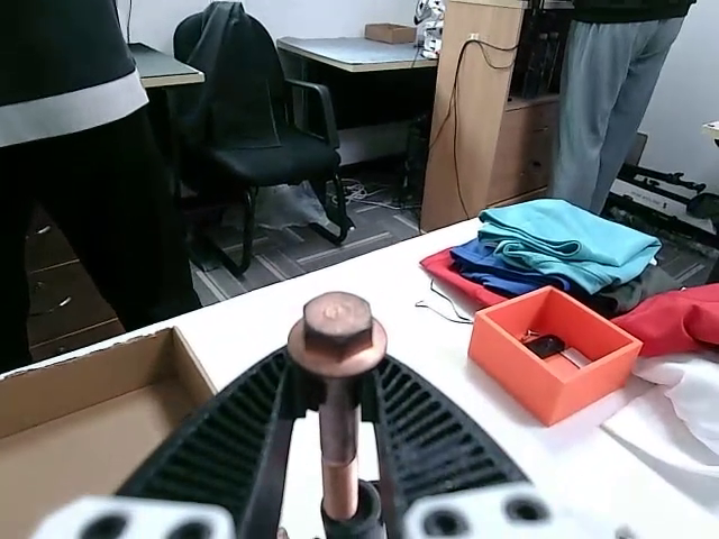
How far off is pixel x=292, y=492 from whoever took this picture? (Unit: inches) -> 13.8 inches
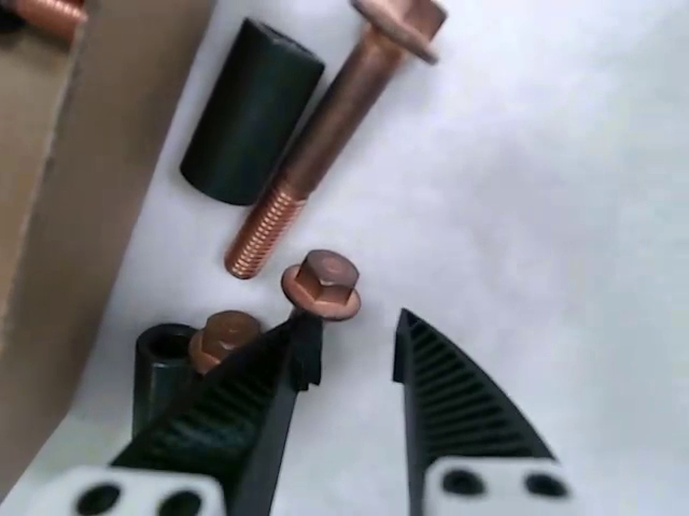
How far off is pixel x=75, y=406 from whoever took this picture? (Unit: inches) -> 5.7 inches
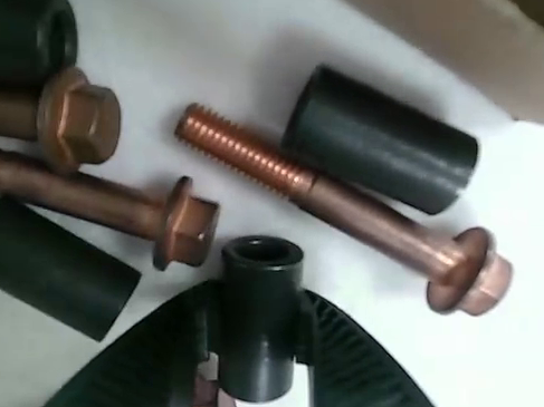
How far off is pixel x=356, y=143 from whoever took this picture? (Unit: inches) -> 3.3 inches
